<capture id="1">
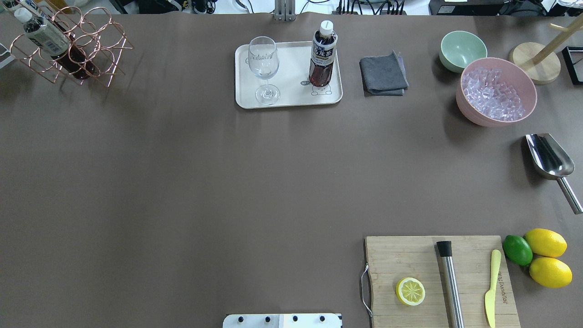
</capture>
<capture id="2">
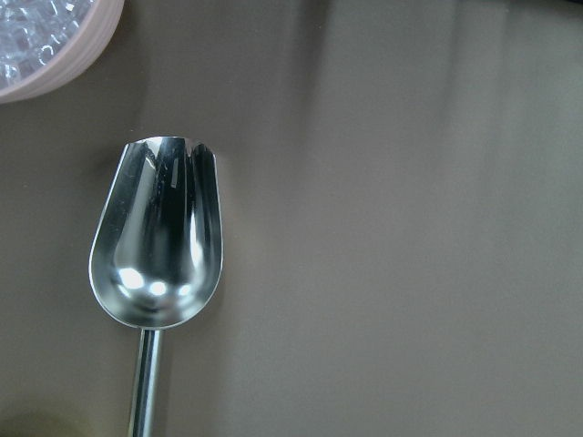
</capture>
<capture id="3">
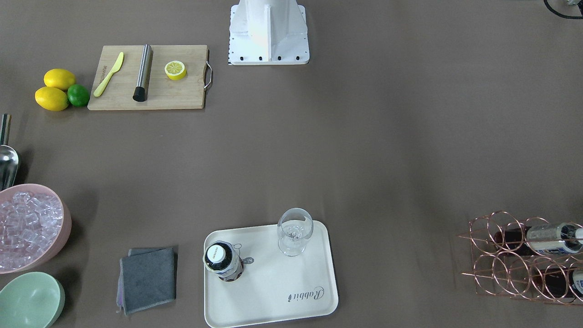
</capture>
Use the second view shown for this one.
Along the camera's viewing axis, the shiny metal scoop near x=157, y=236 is 31.8cm out.
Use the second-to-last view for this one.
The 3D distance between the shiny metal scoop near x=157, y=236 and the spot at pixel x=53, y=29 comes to 15.4cm.
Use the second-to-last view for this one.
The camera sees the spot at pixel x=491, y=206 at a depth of 34.1cm.
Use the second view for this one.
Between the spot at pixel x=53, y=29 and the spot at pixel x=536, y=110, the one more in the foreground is the spot at pixel x=53, y=29.
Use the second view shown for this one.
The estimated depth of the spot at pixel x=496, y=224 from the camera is 34.2cm.
